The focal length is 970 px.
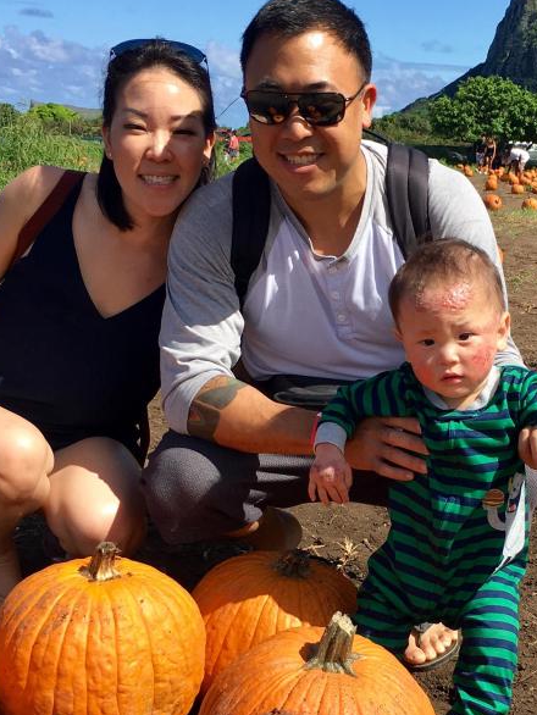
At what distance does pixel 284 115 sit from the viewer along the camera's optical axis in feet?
9.30

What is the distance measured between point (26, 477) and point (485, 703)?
1.49 metres

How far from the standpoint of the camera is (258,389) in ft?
10.4

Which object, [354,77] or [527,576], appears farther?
[527,576]

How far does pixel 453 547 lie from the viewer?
2.65m

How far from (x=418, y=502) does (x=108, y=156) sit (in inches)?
61.5

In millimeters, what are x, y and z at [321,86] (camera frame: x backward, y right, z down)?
(-2812, 156, -797)

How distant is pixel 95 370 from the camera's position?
130 inches

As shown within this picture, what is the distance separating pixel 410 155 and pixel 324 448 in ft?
3.48

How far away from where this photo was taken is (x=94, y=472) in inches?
124

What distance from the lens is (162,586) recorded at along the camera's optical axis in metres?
2.62

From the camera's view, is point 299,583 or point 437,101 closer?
point 299,583

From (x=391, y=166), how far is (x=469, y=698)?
5.27ft

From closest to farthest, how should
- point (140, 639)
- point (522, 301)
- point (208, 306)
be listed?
1. point (140, 639)
2. point (208, 306)
3. point (522, 301)

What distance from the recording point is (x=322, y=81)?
2.81m

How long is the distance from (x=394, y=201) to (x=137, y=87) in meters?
0.91

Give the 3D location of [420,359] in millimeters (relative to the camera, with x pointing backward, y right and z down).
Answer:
(-2570, 405, 4)

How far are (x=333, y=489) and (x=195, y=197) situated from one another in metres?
1.11

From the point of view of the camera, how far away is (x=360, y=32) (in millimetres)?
2940

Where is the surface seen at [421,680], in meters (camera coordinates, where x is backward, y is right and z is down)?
(-3.04, 0.48, 1.00)

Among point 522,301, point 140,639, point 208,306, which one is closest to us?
point 140,639

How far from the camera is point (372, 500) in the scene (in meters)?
3.37
